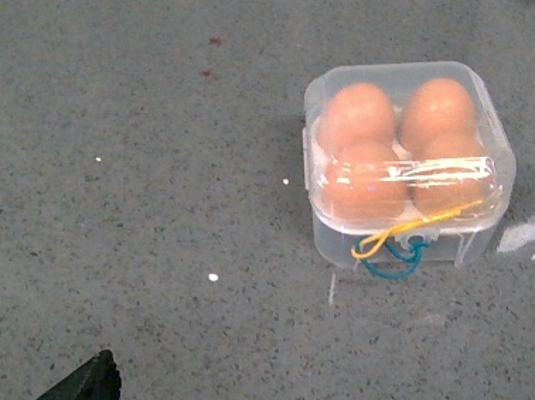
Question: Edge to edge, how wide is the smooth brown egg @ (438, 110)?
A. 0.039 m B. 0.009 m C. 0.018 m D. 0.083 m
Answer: A

